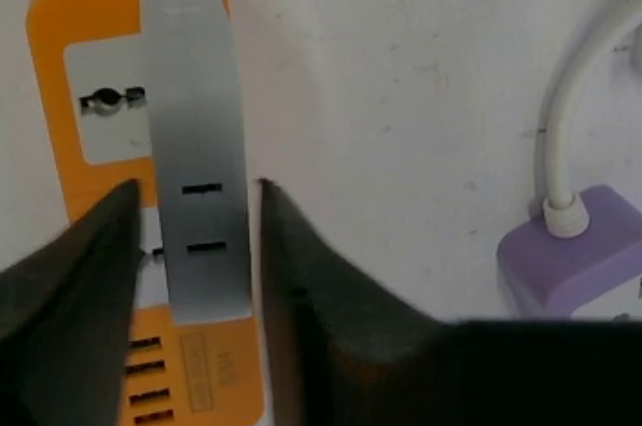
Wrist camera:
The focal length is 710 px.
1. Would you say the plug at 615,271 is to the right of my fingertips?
yes
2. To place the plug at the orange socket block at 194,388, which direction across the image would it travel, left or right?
left
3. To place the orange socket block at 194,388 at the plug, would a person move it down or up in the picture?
up
